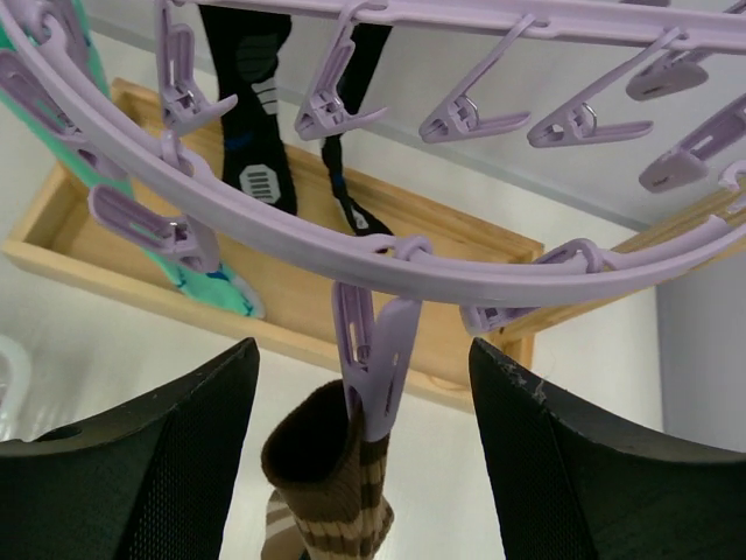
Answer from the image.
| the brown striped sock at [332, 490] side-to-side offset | Left: 0.01 m. |
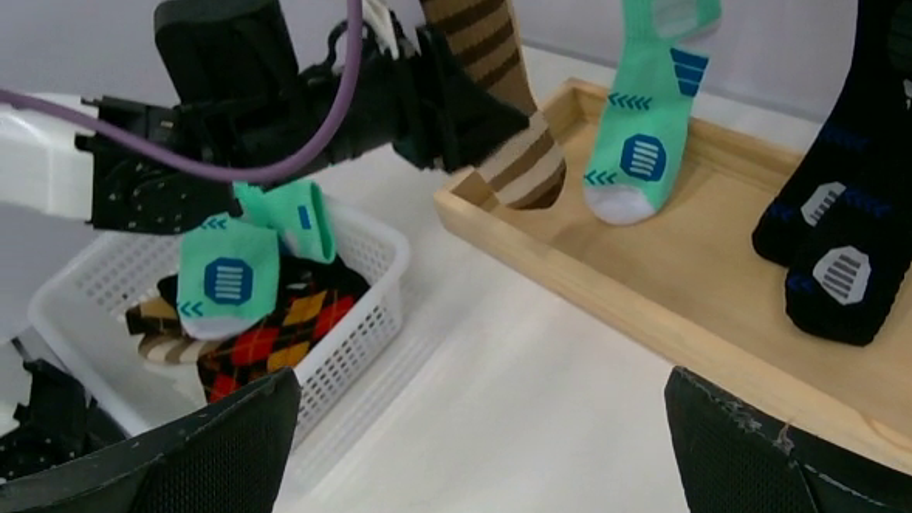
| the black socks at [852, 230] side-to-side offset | Right: 0.29 m. |
